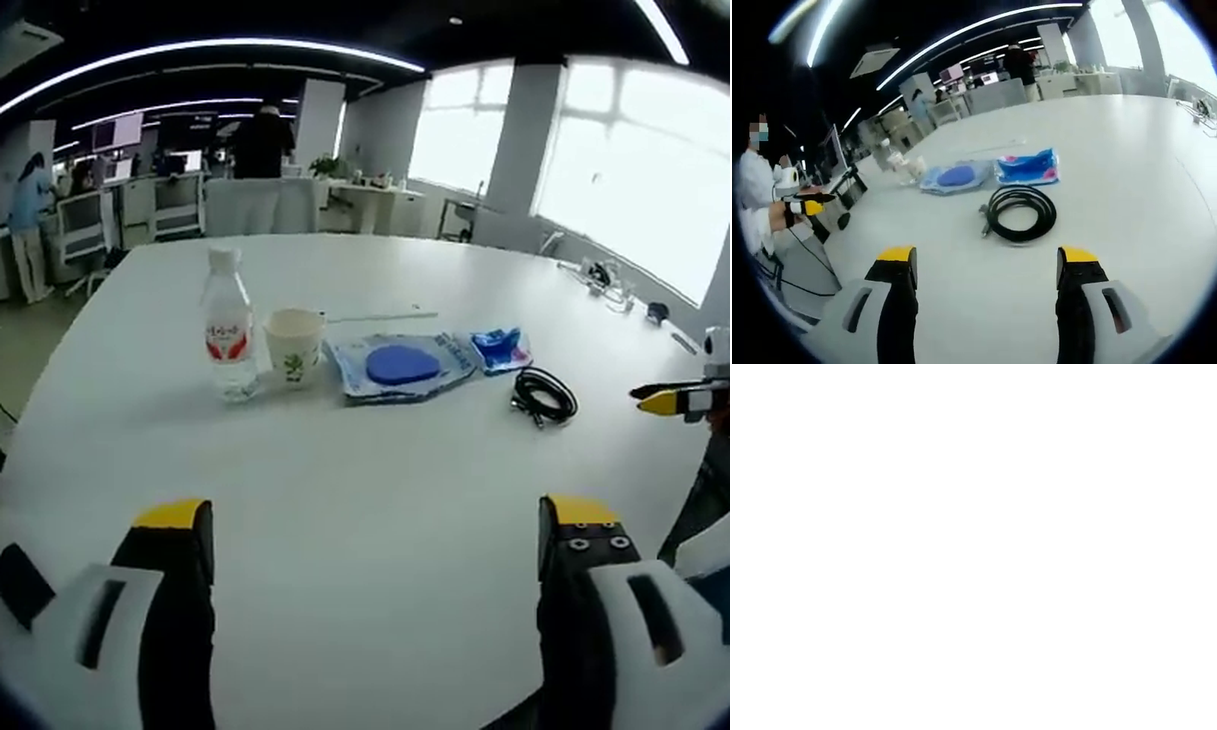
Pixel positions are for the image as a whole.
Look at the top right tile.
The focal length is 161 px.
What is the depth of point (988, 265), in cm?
20.2
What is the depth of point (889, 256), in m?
0.082
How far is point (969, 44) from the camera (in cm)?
392.5
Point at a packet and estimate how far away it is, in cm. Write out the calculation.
Pixel: (1027, 167)
Edge pixels: (996, 176), (1057, 164)
Size in the image = sqrt((1057 - 996)^2 + (176 - 164)^2) = 62 px
Real size ≈ 13.5 cm
Distance from the camera = focal length * real size / size in the image = 161 * 13.5 / 62 = 35.1 cm
